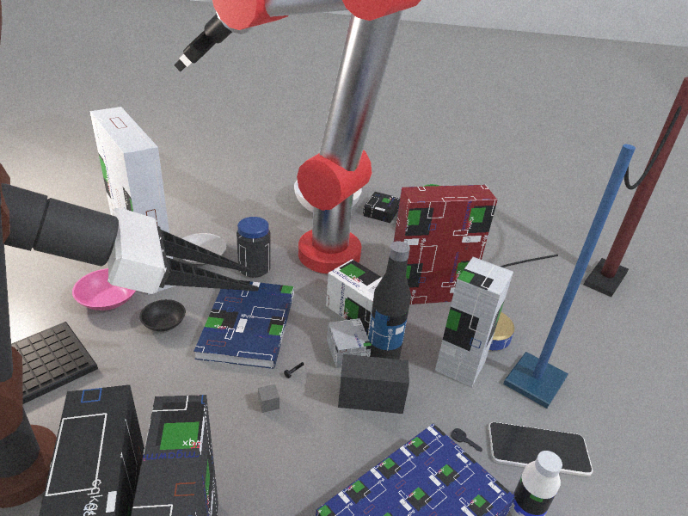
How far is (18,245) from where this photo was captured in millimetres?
590

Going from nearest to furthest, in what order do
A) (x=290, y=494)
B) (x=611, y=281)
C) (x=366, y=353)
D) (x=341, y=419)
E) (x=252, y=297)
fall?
(x=290, y=494) → (x=341, y=419) → (x=366, y=353) → (x=252, y=297) → (x=611, y=281)

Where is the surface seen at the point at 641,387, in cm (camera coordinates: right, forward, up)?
(51.4, 96.4, -22.4)

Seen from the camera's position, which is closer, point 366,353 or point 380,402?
point 380,402

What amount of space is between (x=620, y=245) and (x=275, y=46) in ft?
5.946

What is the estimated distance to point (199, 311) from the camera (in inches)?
40.89

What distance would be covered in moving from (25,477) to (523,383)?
0.743 meters

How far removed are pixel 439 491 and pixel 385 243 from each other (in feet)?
2.112

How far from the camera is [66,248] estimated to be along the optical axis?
604mm

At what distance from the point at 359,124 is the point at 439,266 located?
30.1 centimetres

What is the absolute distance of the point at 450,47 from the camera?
265.0 cm

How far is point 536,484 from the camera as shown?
2.299 feet

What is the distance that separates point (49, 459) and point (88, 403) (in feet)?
0.693

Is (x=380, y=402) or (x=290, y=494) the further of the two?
(x=380, y=402)

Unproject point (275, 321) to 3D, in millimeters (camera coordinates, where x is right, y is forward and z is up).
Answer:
(-123, 1004, -114)

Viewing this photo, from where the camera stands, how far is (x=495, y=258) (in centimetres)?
125.0

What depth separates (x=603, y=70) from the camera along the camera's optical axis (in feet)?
8.263

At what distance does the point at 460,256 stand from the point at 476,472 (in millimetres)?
424

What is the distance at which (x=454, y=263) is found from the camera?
41.58 inches

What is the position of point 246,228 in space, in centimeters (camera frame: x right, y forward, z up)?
(-18.8, 107.5, 5.7)

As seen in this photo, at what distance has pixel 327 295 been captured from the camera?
105.9cm

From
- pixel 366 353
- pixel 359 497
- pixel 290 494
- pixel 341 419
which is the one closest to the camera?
pixel 359 497
